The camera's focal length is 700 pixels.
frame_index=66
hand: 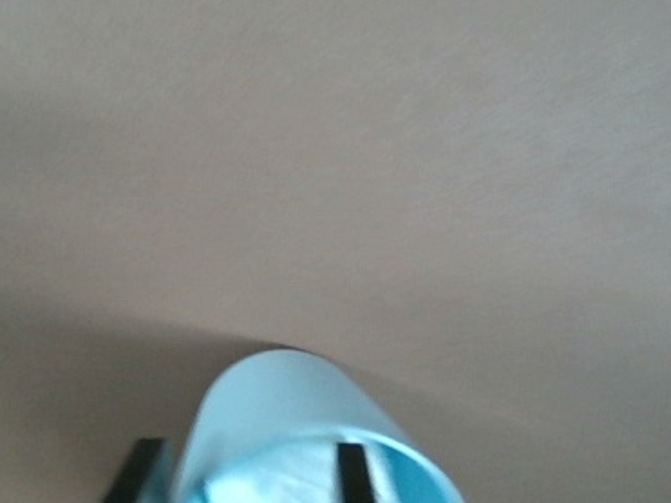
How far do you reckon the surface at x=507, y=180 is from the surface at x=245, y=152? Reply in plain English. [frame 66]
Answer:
The distance is about 8.8 cm.
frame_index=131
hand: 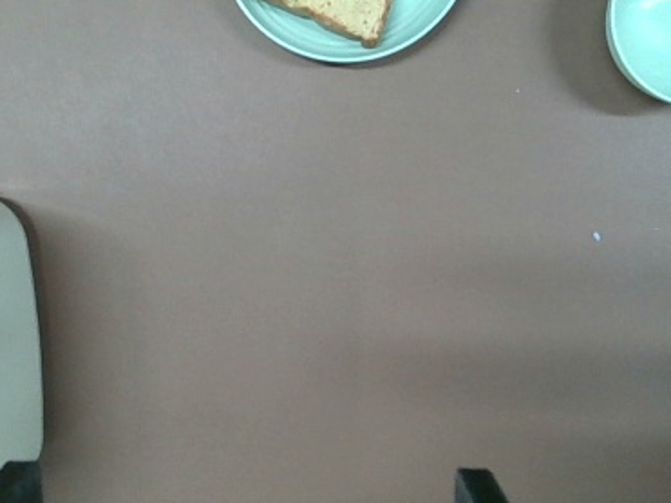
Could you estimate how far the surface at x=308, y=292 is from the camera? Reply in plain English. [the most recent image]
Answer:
About 58.9 cm.
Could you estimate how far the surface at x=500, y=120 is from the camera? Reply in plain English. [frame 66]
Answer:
23.5 cm from the camera.
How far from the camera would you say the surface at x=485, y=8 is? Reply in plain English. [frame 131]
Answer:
Roughly 56.3 cm.
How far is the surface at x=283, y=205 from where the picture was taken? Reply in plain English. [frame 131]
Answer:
It's roughly 58.1 cm from the lens.
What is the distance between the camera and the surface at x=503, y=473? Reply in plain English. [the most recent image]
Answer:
Close to 60.5 cm.
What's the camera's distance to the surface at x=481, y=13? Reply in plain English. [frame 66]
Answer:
Roughly 22.7 cm.
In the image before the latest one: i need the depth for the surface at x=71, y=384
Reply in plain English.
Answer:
About 23.1 cm from the camera.
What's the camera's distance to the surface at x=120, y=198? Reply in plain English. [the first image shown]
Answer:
Roughly 22.2 cm.
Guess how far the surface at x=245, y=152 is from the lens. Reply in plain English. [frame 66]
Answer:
Somewhere near 22.5 cm.
